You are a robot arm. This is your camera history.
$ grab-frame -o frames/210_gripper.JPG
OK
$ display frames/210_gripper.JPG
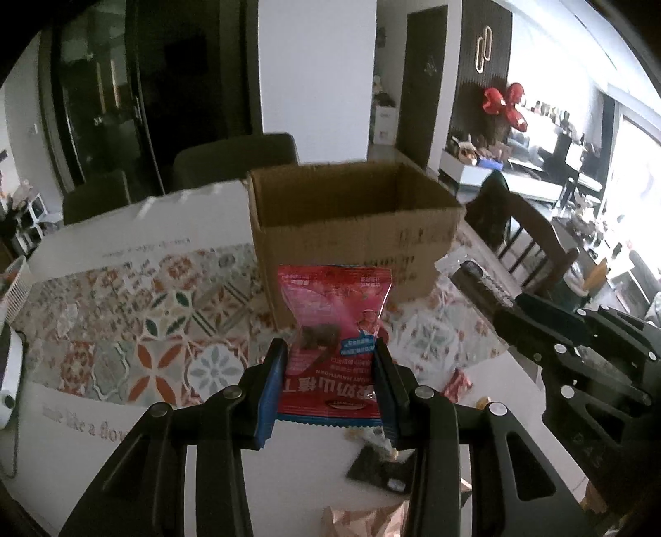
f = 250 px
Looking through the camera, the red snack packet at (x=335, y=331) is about 10.8 cm away.
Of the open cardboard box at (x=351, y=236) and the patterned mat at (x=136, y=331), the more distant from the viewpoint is the patterned mat.
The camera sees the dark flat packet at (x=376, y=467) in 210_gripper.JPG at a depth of 19.5 cm.
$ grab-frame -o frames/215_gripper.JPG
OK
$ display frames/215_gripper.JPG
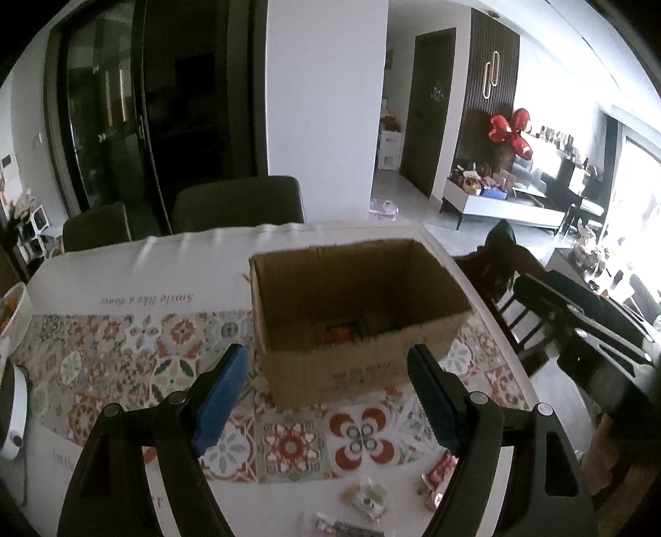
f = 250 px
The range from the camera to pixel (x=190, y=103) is 101.6 cm.
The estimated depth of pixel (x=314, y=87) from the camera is 97.0 cm.
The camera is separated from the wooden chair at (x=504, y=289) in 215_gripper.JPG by 60.9 cm.
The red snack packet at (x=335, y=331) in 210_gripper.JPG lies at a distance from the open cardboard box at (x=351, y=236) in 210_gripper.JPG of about 13.6 cm.
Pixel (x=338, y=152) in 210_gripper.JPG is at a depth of 132.4 cm.
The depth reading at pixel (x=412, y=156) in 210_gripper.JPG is 279.3 cm.
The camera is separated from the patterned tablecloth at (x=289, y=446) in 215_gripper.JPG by 26.4 cm.
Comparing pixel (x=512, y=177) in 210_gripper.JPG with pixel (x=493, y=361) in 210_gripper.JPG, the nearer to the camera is pixel (x=493, y=361) in 210_gripper.JPG.
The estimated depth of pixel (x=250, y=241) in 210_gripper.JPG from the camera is 43.4 cm.
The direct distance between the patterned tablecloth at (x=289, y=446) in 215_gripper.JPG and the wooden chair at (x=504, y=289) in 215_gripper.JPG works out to 68.3 cm.
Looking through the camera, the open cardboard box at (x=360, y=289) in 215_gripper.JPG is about 37.8 cm away.
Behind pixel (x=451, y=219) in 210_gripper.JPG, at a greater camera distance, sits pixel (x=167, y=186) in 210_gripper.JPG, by 110.1 cm.
